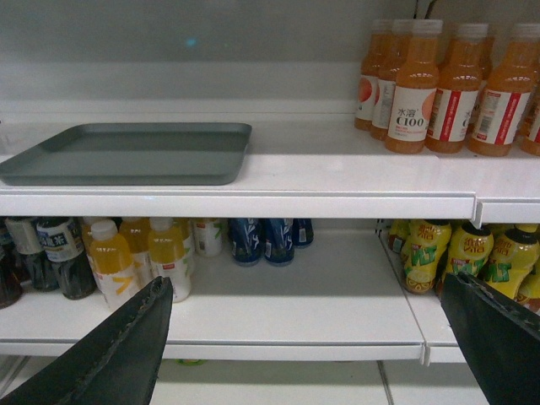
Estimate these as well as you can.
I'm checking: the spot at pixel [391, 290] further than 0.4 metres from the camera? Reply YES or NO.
YES.
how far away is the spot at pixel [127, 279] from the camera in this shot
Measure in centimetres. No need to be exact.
Around 62 centimetres.
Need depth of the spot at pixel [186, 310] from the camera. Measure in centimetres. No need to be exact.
Around 66 centimetres.
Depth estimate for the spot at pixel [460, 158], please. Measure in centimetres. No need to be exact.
Around 56 centimetres.
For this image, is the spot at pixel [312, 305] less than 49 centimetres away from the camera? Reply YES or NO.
NO.
